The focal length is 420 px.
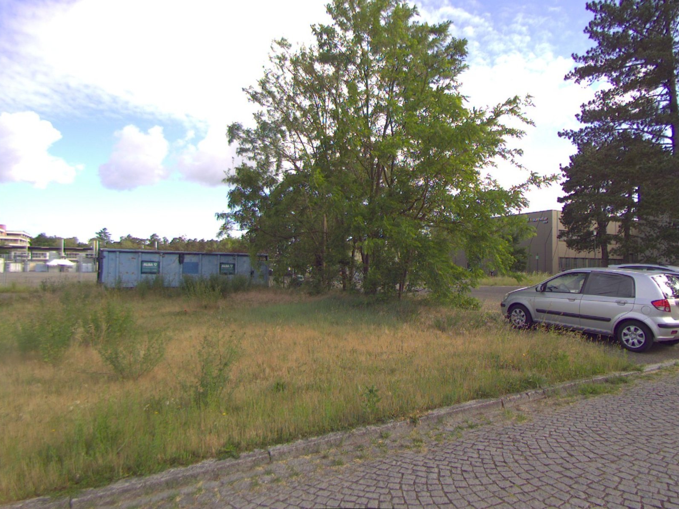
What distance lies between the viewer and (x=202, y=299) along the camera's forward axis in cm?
1221

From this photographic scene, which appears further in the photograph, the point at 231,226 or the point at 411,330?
the point at 231,226

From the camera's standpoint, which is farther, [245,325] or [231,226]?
[231,226]

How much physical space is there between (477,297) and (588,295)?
7325 millimetres

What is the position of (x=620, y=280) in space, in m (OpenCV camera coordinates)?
(5.45, 0.48, 7.89)

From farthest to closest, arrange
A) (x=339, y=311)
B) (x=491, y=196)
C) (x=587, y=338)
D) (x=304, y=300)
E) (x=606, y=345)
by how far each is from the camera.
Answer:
(x=304, y=300), (x=339, y=311), (x=491, y=196), (x=587, y=338), (x=606, y=345)

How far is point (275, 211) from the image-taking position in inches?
471

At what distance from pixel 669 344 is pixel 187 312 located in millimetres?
10930

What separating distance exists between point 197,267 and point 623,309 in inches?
590

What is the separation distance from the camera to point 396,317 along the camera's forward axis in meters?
9.88

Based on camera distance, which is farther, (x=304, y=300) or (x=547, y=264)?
(x=547, y=264)

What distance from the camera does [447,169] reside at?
399 inches

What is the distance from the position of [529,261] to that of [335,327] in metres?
63.3

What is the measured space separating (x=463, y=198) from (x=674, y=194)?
72.9ft

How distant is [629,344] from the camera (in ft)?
24.9

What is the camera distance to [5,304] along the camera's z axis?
479 inches

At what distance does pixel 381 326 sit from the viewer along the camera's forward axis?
9.22 m

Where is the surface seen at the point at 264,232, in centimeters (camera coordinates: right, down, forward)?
(-263, -75, 1480)

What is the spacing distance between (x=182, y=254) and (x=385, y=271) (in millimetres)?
9145

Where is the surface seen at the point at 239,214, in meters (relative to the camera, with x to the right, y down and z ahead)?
(-3.75, -1.42, 15.88)

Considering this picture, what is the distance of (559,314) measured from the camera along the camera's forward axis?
8.81 metres

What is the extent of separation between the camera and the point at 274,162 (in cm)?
1549

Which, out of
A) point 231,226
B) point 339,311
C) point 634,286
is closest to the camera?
point 634,286
